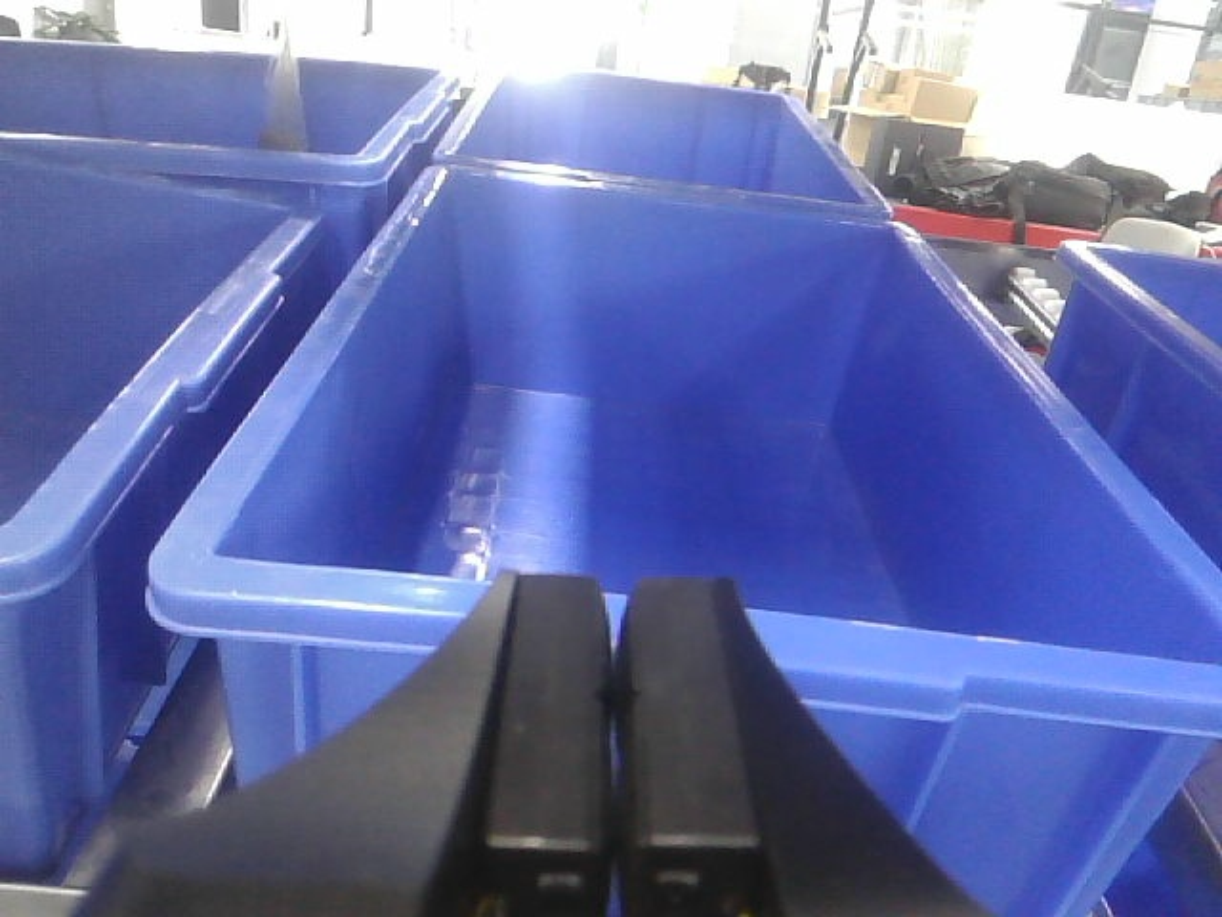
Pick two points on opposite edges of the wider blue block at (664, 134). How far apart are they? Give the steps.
Actual size ≈ 34.6 cm
Edge pixels: (465, 108), (847, 158)
Size in the image = √((847 − 465)² + (158 − 108)²) = 385 px
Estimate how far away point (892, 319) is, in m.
0.649
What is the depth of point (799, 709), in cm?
9.4
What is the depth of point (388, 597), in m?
0.273
